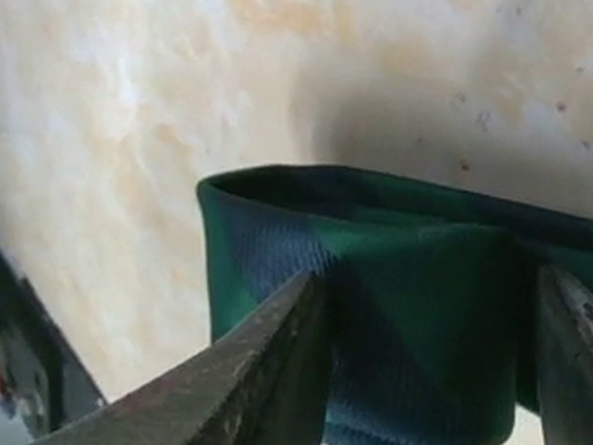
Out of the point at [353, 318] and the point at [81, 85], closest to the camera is the point at [353, 318].
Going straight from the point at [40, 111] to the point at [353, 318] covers two hundred forty-seven millimetres.
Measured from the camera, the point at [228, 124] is two hundred forty-one millimetres away.
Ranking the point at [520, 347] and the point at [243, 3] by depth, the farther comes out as the point at [243, 3].
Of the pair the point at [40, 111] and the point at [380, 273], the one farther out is the point at [40, 111].
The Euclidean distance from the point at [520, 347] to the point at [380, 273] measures thirty millimetres.
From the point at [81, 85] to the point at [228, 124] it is ninety-nine millimetres.
